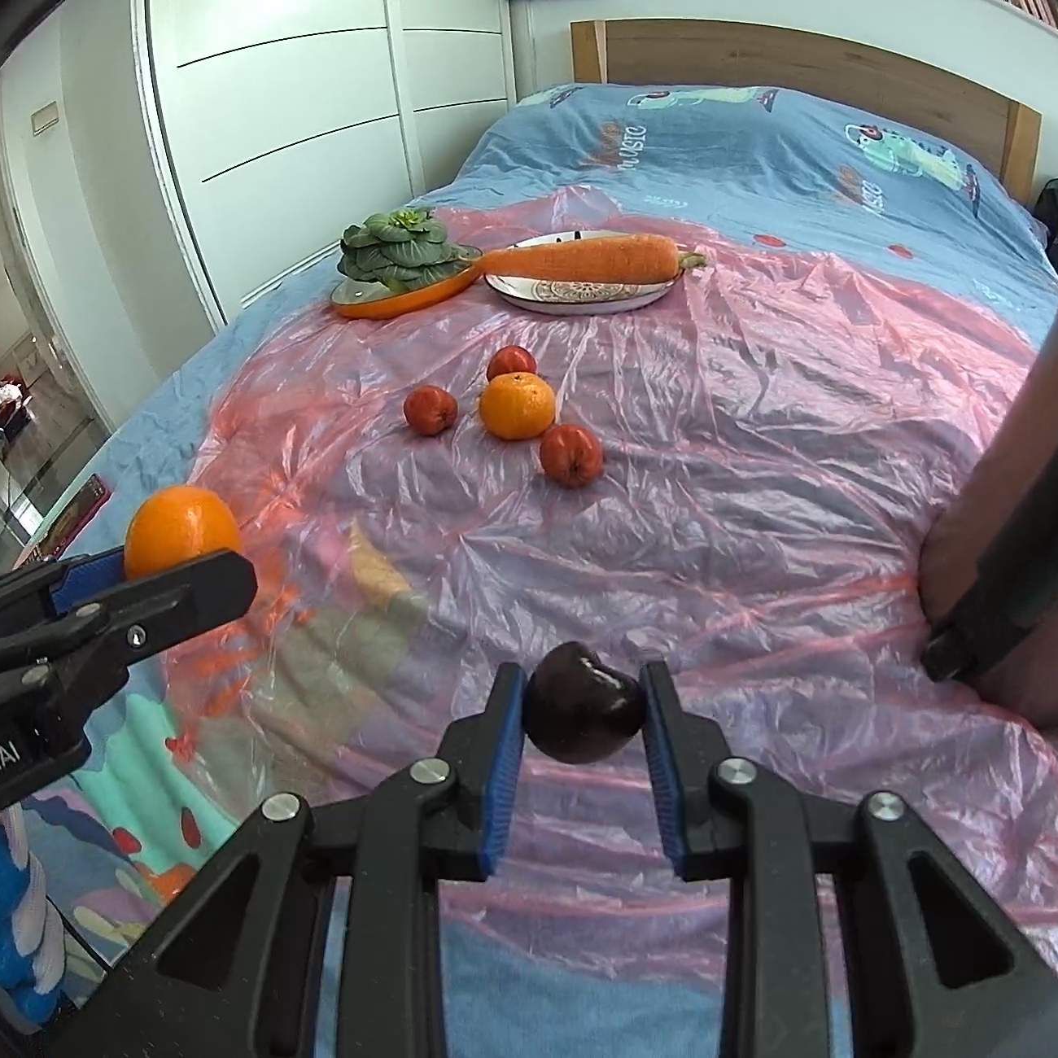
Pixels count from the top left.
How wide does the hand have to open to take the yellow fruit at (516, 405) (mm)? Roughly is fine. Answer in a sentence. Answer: From the image, the width of the yellow fruit at (516, 405) is estimated at 44 millimeters.
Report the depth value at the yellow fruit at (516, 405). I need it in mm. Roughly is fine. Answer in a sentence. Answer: The photo places the yellow fruit at (516, 405) at a depth of 277 millimeters.
